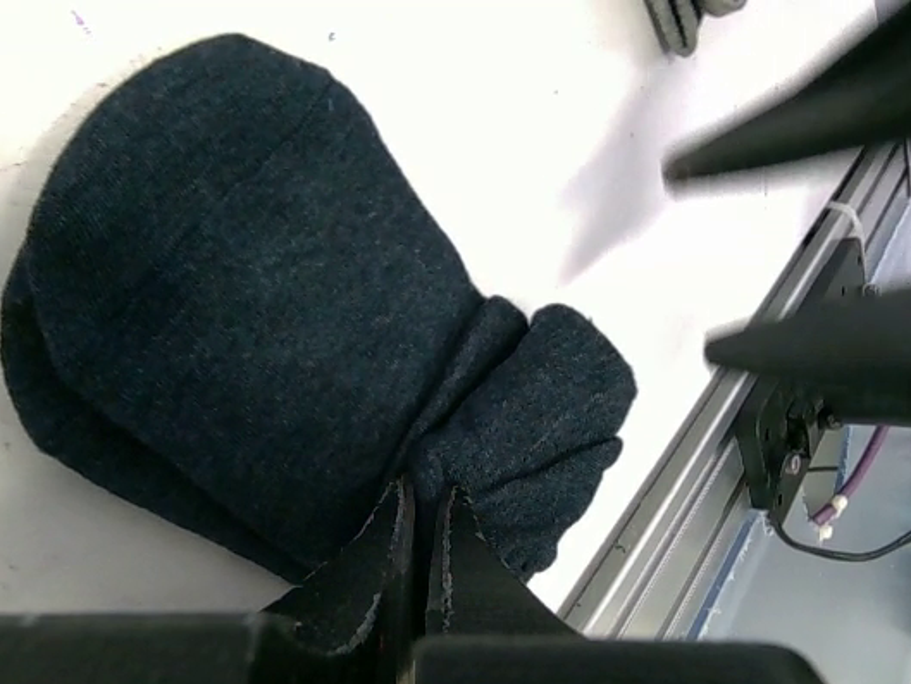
In reality, the dark navy sock near (248, 335) is 84 millimetres wide.
The true length of the dark navy sock near (248, 335), not its pixel size, is 122 millimetres.
The scene depth at the dark navy sock near (248, 335) is 124 millimetres.
